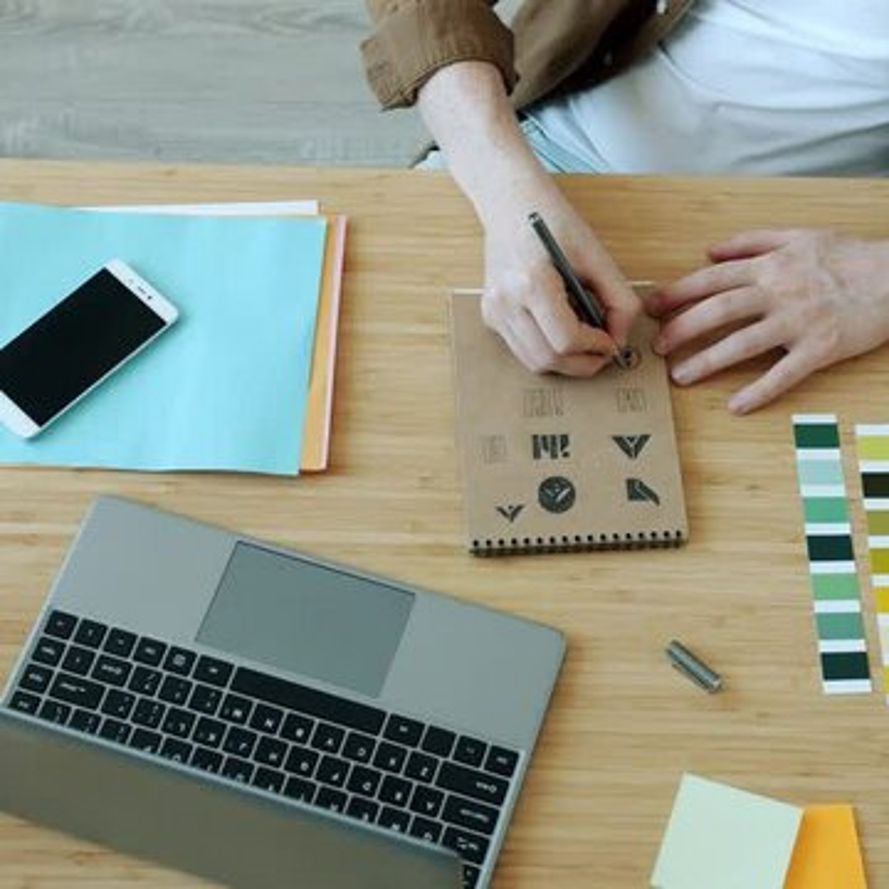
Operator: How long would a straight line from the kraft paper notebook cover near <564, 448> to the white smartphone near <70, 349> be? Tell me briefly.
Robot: Around 1.2 feet, point to point.
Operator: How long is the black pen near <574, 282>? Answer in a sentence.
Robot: It's about 0.4 feet long.
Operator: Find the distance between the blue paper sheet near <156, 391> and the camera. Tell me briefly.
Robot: 5.5 feet.
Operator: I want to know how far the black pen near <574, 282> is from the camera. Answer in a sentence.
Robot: I'd estimate 5.5 feet.
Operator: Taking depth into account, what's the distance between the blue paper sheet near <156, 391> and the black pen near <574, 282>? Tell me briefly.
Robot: roughly 1.0 feet
